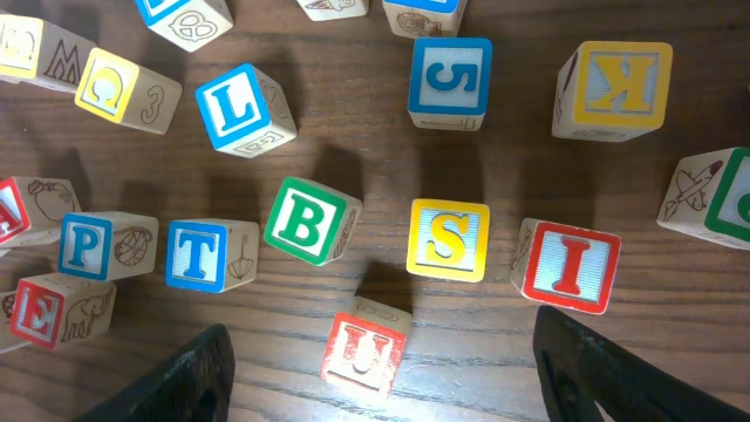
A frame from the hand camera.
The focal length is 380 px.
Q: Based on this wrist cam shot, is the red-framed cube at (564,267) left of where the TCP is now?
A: no
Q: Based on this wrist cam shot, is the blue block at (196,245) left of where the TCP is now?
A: yes
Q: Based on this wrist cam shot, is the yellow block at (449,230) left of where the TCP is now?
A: no
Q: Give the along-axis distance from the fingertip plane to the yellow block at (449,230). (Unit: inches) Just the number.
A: 2.3
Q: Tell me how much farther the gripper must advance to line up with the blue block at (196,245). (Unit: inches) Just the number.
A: 3.0
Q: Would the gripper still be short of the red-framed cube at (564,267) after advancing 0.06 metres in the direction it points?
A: no
